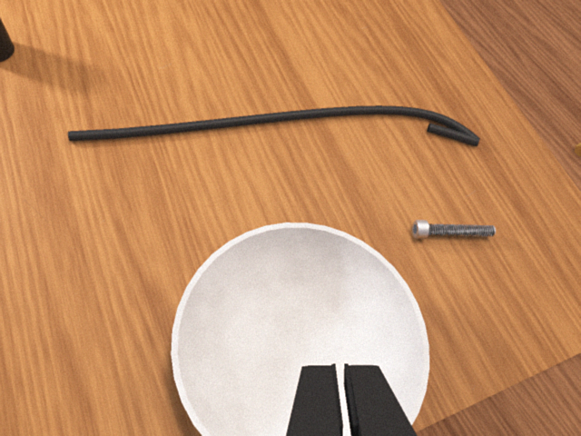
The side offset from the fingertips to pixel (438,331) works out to 8 cm right.
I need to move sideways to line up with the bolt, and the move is 9 cm right.
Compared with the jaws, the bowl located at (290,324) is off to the left.
